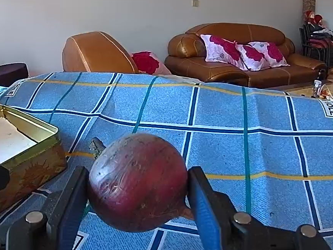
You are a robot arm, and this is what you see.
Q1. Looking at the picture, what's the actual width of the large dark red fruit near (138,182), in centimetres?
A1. 4.7 cm

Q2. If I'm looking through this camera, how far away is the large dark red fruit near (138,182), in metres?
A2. 0.095 m

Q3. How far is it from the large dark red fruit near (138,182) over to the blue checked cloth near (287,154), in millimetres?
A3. 248 mm

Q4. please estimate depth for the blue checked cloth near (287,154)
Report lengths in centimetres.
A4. 25.1 cm

